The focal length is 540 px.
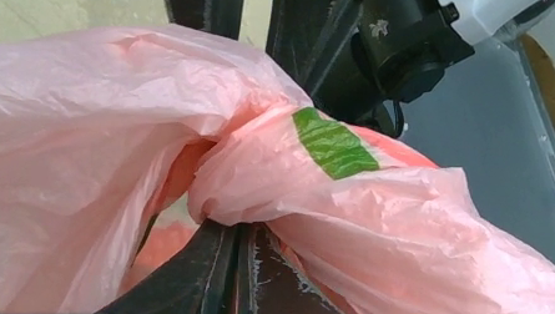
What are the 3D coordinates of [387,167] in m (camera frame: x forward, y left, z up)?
(0.098, -0.020, -0.002)

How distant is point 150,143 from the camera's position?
0.104 m

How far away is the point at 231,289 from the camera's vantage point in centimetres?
10.8

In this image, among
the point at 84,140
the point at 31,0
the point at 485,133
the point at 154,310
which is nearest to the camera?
the point at 154,310

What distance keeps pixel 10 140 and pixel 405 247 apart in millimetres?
71

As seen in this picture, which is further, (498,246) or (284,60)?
(284,60)

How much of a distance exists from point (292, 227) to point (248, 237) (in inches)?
0.71

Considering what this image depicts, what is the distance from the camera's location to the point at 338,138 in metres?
0.103

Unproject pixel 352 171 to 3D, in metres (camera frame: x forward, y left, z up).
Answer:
(0.098, -0.013, -0.003)

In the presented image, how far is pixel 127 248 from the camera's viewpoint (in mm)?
110

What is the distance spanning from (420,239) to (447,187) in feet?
0.038

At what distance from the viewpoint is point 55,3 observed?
13.77 inches

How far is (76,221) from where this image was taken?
0.109 meters

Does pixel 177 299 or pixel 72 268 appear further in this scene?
pixel 72 268

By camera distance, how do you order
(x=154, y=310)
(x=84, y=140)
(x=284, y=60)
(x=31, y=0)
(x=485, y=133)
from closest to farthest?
(x=154, y=310) → (x=84, y=140) → (x=284, y=60) → (x=31, y=0) → (x=485, y=133)

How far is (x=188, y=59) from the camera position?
0.103 metres

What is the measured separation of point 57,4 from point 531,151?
678 mm

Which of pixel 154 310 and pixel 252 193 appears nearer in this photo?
pixel 154 310

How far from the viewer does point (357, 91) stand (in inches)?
17.39

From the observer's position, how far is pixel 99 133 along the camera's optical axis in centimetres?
9.9

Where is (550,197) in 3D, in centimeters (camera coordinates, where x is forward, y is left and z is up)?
(75.2, -38.0, -5.6)

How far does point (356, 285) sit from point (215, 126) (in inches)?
1.54
